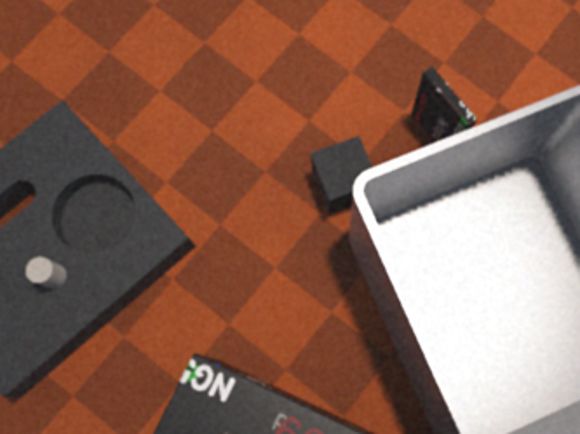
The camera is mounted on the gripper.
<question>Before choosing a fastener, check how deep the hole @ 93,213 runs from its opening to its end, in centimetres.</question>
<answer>1.2 cm.</answer>
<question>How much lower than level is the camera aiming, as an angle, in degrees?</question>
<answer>74 deg.</answer>
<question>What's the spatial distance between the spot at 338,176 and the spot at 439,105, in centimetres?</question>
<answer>6.8 cm.</answer>
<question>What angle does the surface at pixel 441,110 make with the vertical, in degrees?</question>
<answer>1 deg.</answer>
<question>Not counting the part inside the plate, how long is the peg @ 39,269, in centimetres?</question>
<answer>1.8 cm.</answer>
